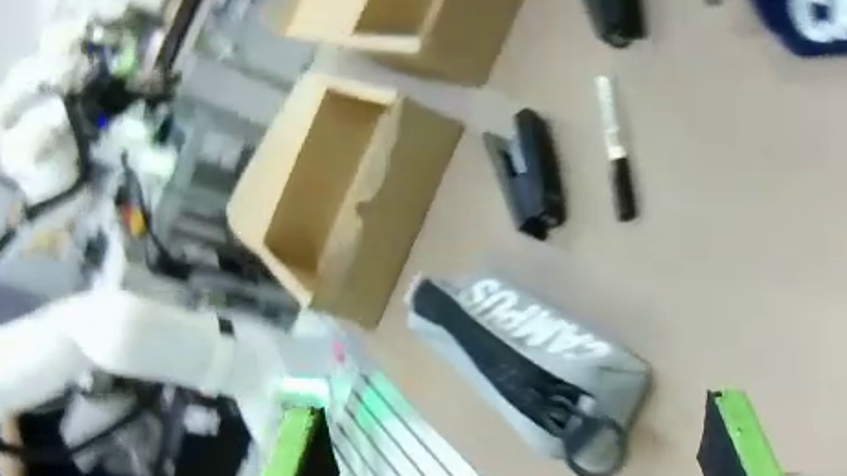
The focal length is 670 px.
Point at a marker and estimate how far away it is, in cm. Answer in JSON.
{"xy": [605, 85], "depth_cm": 55.4}
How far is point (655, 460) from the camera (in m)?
0.423
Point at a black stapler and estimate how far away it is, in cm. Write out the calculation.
Location: (522, 162)
Edges: (500, 186), (557, 167)
Apparent size = sqrt((557 - 500)^2 + (186 - 167)^2) = 60 px
Real size ≈ 5.2 cm
Depth = focal length * real size / apparent size = 670 * 5.2 / 60 = 58.1 cm
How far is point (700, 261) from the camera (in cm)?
44.2
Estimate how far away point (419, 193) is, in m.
0.689
